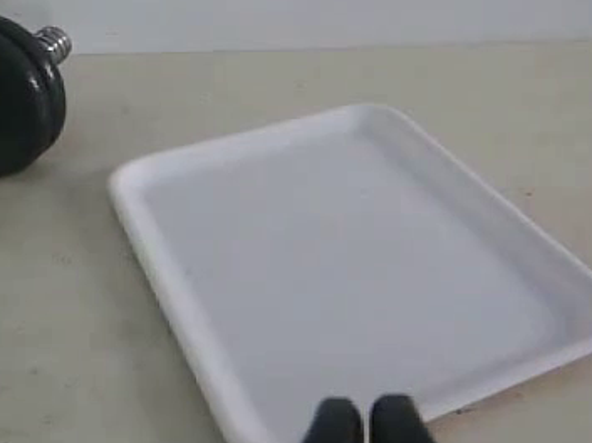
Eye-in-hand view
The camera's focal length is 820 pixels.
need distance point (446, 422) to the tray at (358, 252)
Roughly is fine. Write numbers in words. Thirteen centimetres
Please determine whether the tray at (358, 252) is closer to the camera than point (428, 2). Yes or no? Yes
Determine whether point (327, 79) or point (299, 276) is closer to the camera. Point (299, 276)
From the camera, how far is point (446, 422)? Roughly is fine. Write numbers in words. Thirty-five centimetres
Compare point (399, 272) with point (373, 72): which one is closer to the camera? Point (399, 272)
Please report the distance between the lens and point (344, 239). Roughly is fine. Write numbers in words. Forty-six centimetres
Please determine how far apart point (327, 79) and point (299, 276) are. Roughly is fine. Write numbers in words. Twenty-four centimetres
